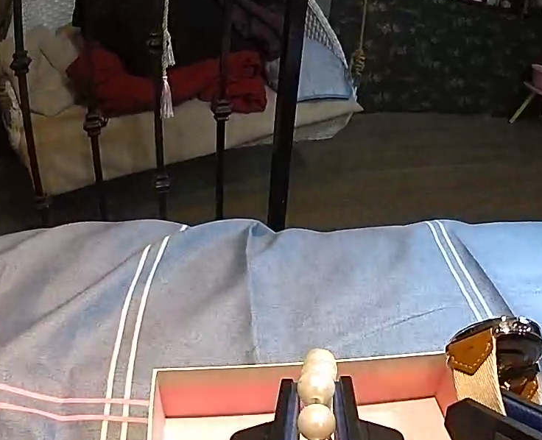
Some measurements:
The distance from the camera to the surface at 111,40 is 1.25m.
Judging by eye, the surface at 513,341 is 0.14m from the camera.
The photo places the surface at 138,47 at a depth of 1.24m.
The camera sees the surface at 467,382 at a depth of 0.13m.
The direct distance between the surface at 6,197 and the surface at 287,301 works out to 1.45m.
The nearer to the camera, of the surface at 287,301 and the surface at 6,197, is the surface at 287,301.
